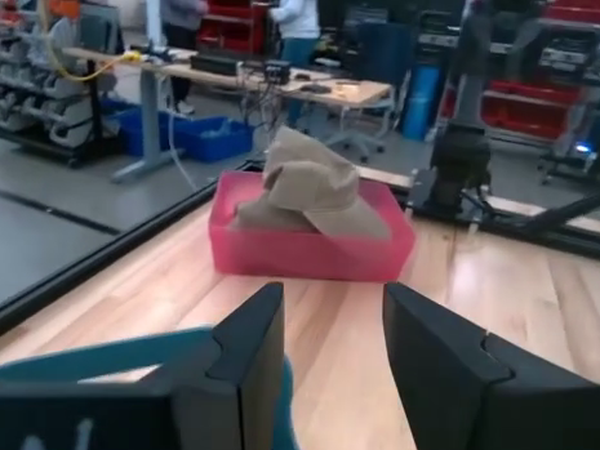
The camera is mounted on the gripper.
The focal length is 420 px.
Using depth, how far is the spot at (256,75) from the spot at (112,50) (m)? Roughly is fine. Leave out the unit.
=> 1.1
Which is closest to the camera between the spot at (425,253) and the spot at (151,92)?
=> spot at (425,253)
what is distance of the spot at (146,313) to the camera
Answer in m. Roughly is fine. Leave out the unit.
=> 0.4
Estimate how far from the lens the spot at (256,75) is. Answer in m. Roughly is fine. Leave out the unit.
=> 2.4
Find the distance between the spot at (112,50) and the camera. Answer in m. Roughly is fine. Leave out the unit.
=> 2.8
Estimate the distance from the camera to the spot at (158,183). Answer in m. Roughly is fine. Leave out the unit.
=> 3.0
Is the spot at (235,353) nearer than 0.027 meters to the camera or not? Return a boolean.
=> False
